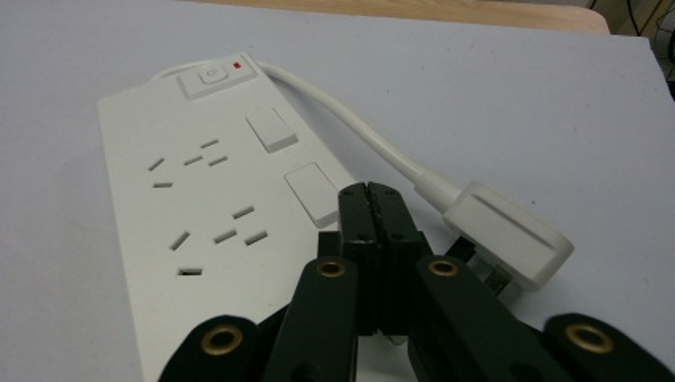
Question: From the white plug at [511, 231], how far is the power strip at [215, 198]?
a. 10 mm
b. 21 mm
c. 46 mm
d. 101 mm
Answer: d

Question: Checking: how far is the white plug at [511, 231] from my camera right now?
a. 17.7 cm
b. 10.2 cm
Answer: b

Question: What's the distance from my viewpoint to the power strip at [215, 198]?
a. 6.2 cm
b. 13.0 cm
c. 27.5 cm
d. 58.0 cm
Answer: b

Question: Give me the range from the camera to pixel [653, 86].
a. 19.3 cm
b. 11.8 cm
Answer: a

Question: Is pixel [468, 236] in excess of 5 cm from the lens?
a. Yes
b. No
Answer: a

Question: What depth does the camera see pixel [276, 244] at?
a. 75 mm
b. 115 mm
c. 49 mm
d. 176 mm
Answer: b

